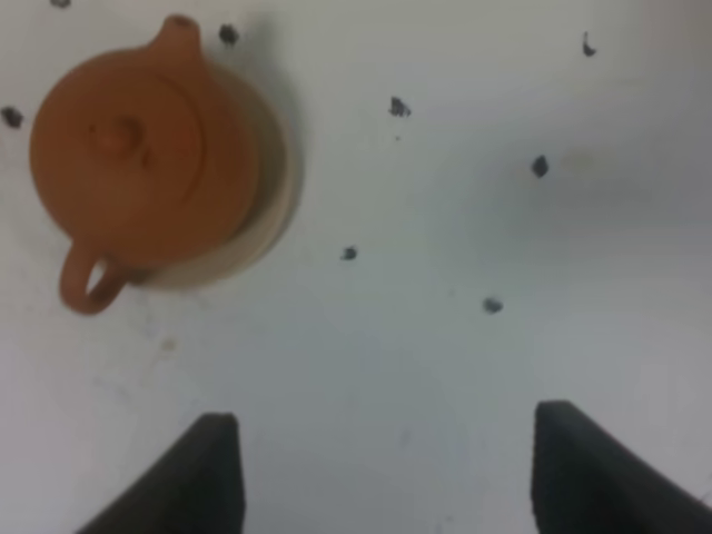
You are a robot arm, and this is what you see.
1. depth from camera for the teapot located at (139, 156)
Roughly 24.3 centimeters from the viewpoint.
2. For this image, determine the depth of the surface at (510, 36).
31.4 centimeters from the camera.
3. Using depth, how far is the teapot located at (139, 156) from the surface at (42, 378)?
13.2 centimeters
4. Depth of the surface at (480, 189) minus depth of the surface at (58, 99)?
I'd say 6.0 centimeters.
